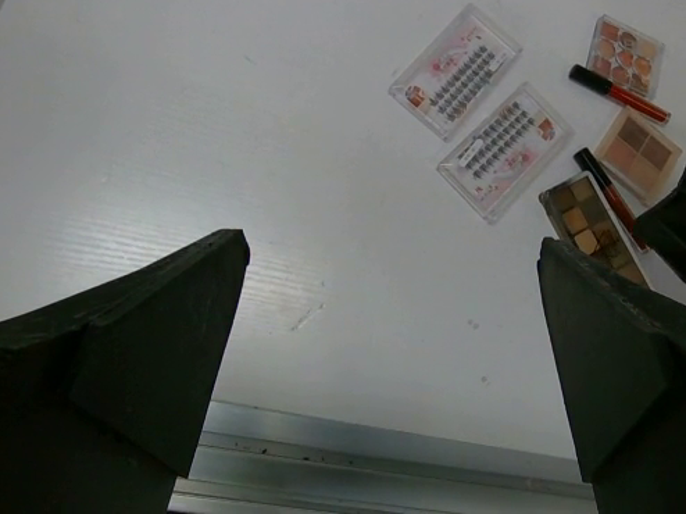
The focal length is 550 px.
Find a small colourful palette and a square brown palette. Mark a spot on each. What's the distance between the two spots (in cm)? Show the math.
Small colourful palette: at (625, 56), depth ≈ 52.0 cm
Square brown palette: at (635, 152), depth ≈ 49.2 cm
Offset across the image ≈ 9.3 cm
Depth offset = 52.0 - 49.2 = 2.8 cm
Straight-line distance = √(offset across the image² + depth offset²) = √(9.3² + 2.8²) = 9.7 cm
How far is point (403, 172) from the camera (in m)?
0.43
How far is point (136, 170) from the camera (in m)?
0.38
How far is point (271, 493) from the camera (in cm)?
35.5
